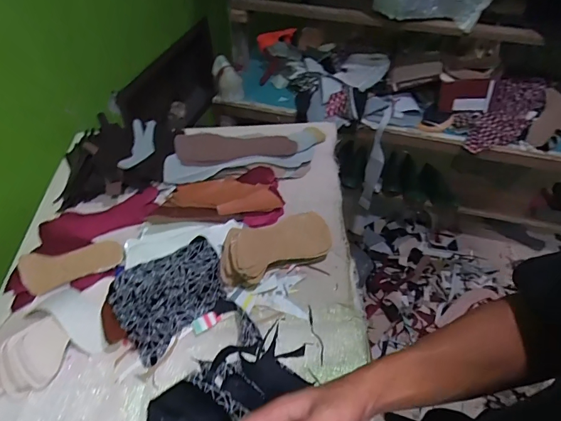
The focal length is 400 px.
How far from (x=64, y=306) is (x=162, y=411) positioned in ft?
0.744

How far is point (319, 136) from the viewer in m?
0.877

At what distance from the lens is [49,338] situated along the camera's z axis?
0.590 meters

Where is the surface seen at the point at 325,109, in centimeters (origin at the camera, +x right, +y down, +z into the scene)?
(12.9, -29.1, 115.5)

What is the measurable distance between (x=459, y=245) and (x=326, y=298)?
1091 mm

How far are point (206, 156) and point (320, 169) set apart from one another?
241 millimetres

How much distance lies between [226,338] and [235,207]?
0.778 ft

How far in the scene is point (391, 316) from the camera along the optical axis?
1.386 metres

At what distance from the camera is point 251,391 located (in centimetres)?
55.7

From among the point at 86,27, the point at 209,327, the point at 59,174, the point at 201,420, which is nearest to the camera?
the point at 201,420

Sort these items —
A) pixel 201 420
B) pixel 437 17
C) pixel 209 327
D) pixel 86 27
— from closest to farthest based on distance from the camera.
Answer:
pixel 201 420 < pixel 209 327 < pixel 437 17 < pixel 86 27

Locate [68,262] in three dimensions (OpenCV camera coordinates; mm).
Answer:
(-361, 88, 684)

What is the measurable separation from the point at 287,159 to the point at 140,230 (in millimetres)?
323

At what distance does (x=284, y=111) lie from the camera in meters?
1.182

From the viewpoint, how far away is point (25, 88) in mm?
1084

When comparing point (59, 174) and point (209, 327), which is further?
point (59, 174)

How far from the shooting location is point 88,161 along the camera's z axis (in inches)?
30.68

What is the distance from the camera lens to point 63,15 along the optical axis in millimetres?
1146

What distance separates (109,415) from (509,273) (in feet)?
4.650

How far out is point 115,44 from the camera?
1.284 metres

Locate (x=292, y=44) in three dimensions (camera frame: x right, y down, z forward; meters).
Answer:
(0.042, -0.565, 1.376)

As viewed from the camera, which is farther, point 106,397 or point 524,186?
point 524,186

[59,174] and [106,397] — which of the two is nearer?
[106,397]
